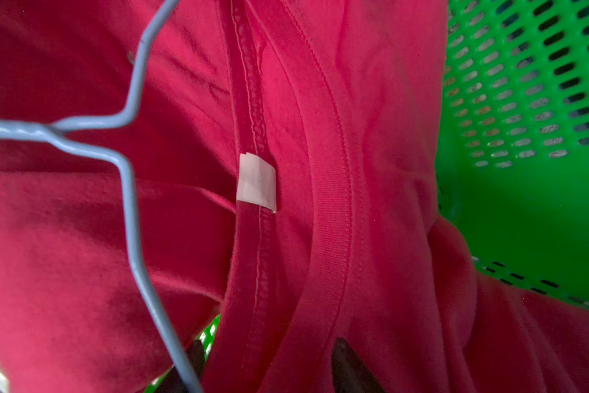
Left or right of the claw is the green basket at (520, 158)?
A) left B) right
B) right
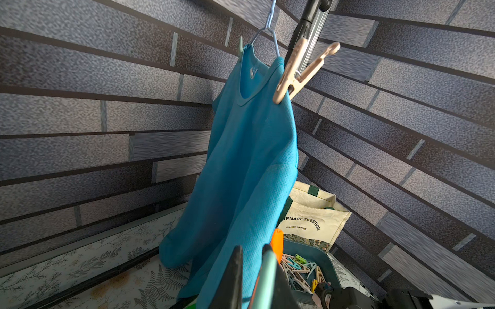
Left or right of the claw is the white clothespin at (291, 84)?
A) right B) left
A) right
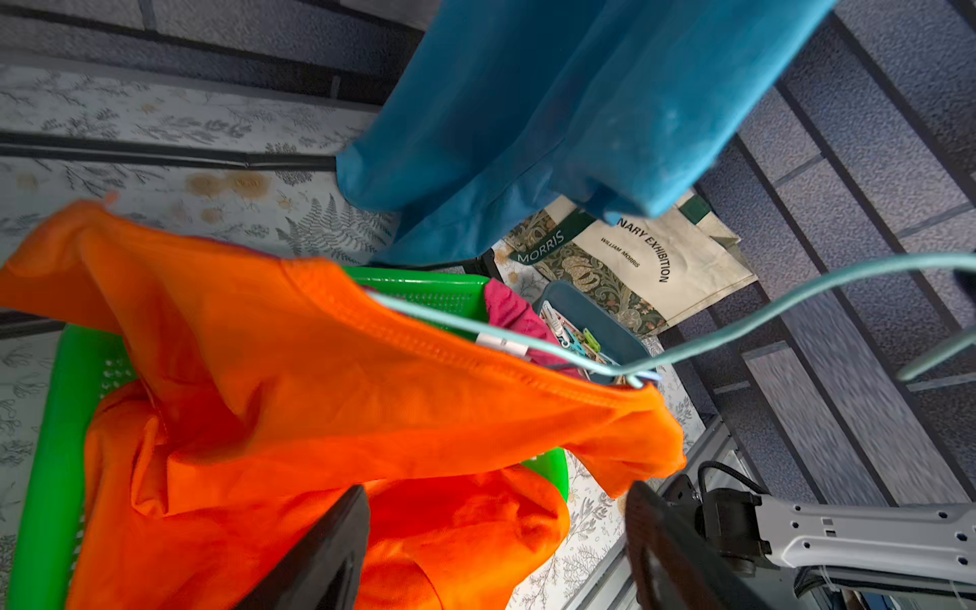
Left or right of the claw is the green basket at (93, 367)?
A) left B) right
A) left
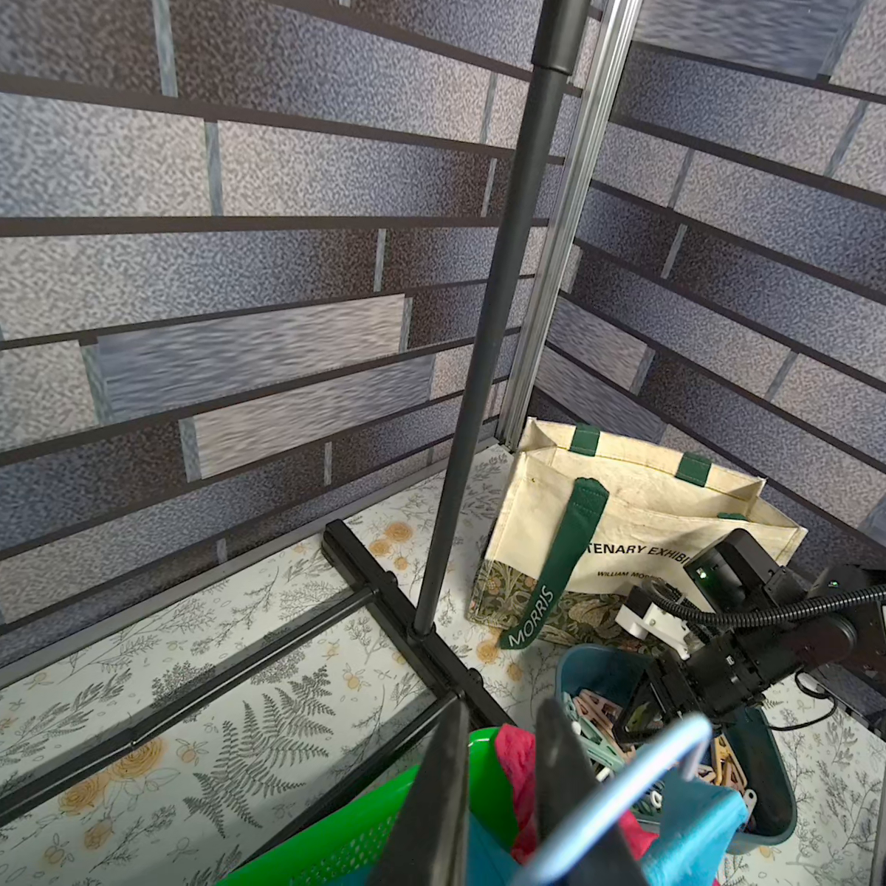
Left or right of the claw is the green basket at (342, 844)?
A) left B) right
A) left
